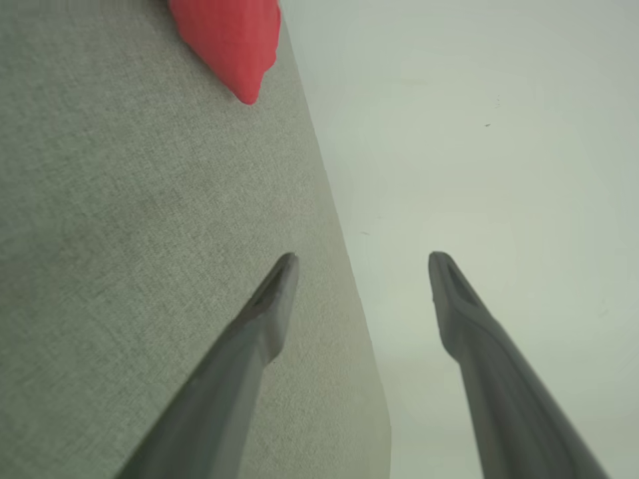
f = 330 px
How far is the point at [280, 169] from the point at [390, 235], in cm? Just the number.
42.3
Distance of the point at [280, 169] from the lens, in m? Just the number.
0.297
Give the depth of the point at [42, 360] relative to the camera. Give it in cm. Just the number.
11.9
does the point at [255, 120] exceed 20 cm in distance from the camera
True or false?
true
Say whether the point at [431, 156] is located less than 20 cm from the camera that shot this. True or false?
false
